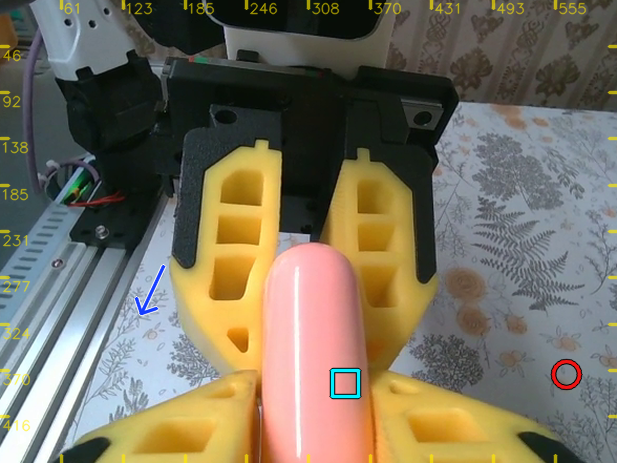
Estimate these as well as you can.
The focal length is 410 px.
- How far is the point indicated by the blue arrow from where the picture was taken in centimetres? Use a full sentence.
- The point indicated by the blue arrow sits 36.7 centimetres from the camera.
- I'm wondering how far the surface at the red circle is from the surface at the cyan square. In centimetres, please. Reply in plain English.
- Straight-line distance, the surface at the cyan square to the surface at the red circle: 35.1 centimetres.
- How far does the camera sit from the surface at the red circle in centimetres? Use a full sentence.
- The range from the camera to the surface at the red circle is 34.0 centimetres.
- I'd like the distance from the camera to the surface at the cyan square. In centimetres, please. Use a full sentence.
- The depth at the surface at the cyan square is 7.4 centimetres.
